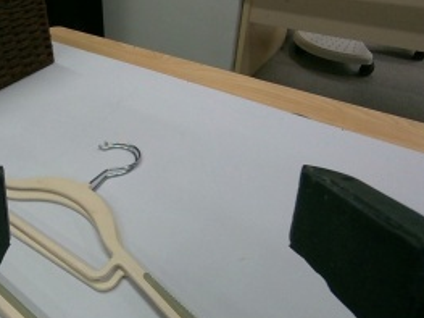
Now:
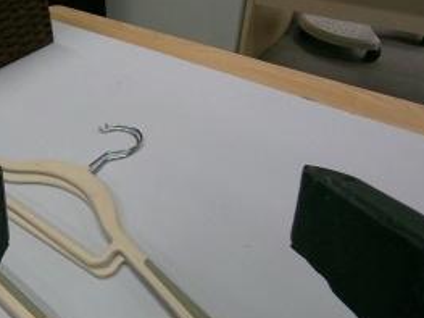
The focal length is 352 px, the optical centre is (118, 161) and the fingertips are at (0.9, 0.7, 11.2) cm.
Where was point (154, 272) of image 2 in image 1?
[153, 286]
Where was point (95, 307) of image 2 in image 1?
out of view
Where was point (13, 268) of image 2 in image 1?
[16, 283]
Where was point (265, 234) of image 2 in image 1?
[261, 248]
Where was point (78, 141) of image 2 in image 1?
[78, 159]
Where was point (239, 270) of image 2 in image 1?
[236, 282]
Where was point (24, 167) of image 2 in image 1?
[27, 184]
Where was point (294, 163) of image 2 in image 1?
[288, 178]
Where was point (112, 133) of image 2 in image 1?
[111, 150]
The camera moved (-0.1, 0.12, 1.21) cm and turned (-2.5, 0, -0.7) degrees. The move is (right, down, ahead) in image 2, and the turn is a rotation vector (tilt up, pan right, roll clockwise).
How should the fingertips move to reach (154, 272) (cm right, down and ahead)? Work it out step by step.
Same point in image 1: (153, 286)
Lens distortion: small
Without the rotation = (153, 286) rotated by (2.5, 0, 0.7) degrees = (151, 269)
Disparity in x = 151 − 154 = -3 px, too small to triangulate
Depth by eye ≈ 24.8 cm
Right of the camera = (x − centre x) × depth / focal length = (154 − 118) × 24.8 / 352 = 2.5 cm
Down from the camera = (y − centre y) × depth / focal length = (272 − 161) × 24.8 / 352 = 7.8 cm
Offset = (right, down, depth) − fingertips = (2.5, 7.8, 24.8) − (0.9, 0.7, 11.2) = (1.6, 7.1, 13.6) cm
Between the fingers? no
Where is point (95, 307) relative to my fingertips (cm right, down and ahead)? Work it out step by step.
Same point in image 1: out of view, so can't triangulate
Depth by eye ≈ 23.6 cm
Right of the camera = (x − centre x) × depth / focal length = (95 − 118) × 23.6 / 352 = -1.5 cm
Down from the camera = (y − centre y) × depth / focal length = (307 − 161) × 23.6 / 352 = 9.8 cm
Offset = (right, down, depth) − fingertips = (-1.5, 9.8, 23.6) − (0.9, 0.7, 11.2) = (-2.4, 9.1, 12.4) cm
Between the fingers? no
